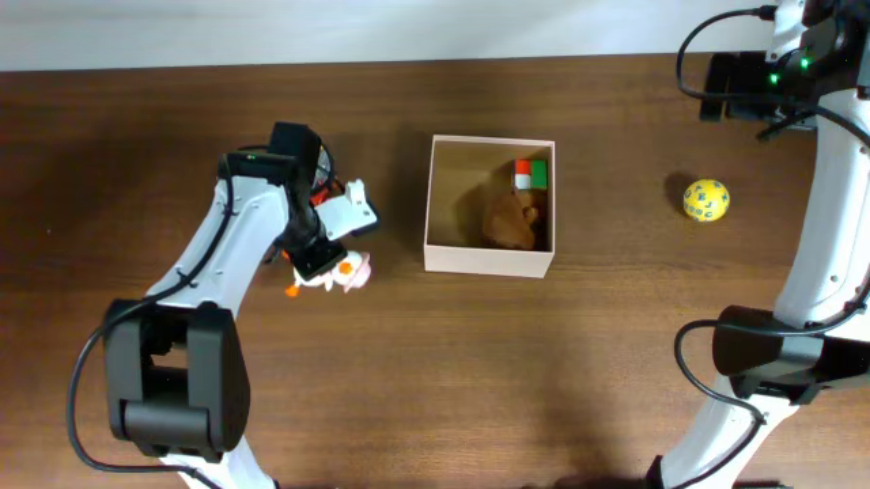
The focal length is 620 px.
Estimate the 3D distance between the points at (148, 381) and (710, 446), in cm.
51.7
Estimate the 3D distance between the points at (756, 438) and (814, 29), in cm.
36.6
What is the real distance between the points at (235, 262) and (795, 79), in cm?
50.6
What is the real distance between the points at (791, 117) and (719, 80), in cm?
7.8
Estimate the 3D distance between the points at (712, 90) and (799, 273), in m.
0.24
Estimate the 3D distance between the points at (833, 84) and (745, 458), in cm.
36.1
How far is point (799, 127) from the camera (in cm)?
61.7
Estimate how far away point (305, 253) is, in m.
0.78
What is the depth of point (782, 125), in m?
0.62
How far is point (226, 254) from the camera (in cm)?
52.6
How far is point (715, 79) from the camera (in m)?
0.64
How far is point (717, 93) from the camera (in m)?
0.64
